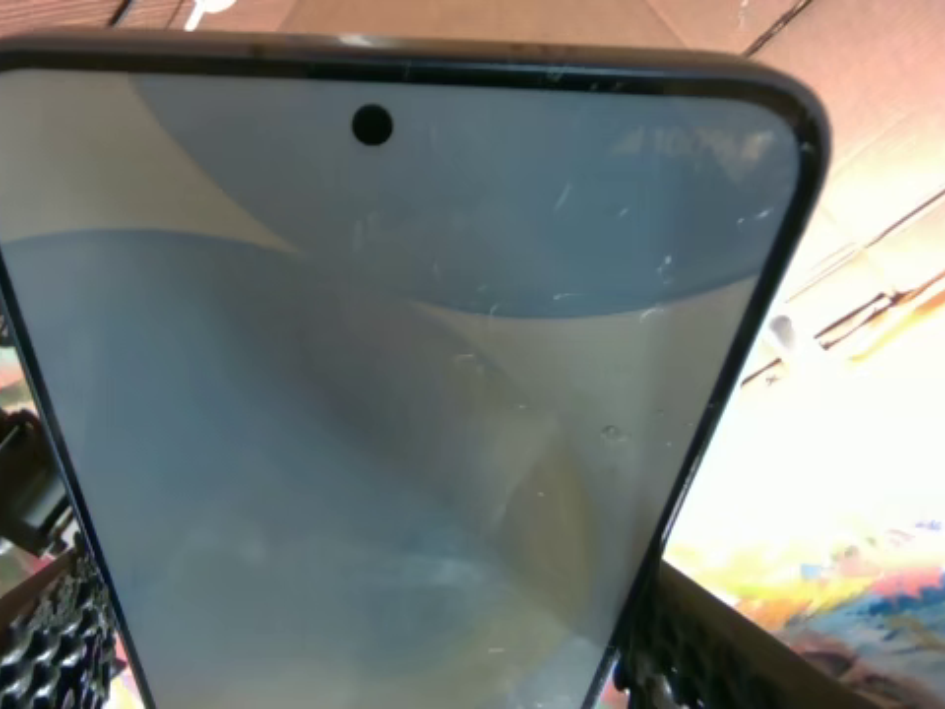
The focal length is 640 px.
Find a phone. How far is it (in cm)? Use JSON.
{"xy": [386, 264], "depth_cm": 6.6}
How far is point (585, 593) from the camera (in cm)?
8.7
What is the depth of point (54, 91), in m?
0.06
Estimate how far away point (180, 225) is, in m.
0.06
